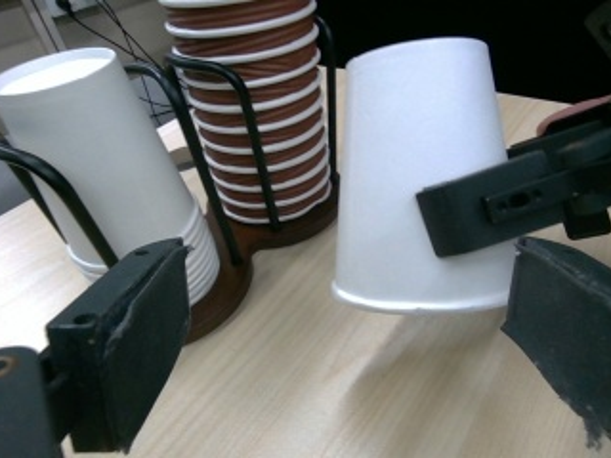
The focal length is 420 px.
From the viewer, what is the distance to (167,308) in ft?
0.28

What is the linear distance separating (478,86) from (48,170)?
0.538 ft

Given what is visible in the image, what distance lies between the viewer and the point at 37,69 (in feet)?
0.61

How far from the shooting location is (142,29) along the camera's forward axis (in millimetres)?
1510

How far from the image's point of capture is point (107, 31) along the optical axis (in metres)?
1.42

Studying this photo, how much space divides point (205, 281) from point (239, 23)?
0.14 metres

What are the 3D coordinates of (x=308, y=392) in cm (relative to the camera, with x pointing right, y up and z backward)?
(0.2, -8.2, -20.9)

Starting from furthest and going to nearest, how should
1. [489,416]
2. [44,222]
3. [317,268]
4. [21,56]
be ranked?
[21,56] → [44,222] → [317,268] → [489,416]

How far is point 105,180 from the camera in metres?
0.19

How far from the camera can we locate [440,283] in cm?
14.1

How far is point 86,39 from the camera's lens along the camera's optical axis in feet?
4.52

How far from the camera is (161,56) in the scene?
159.4 centimetres

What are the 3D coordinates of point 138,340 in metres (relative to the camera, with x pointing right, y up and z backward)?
(-0.030, -0.020, -0.075)

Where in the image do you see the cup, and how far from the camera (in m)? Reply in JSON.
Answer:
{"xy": [413, 172], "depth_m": 0.141}

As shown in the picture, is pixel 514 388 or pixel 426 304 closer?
pixel 426 304

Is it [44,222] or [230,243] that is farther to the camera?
[44,222]

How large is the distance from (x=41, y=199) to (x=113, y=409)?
18.9 cm

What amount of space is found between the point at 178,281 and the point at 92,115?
0.392 ft
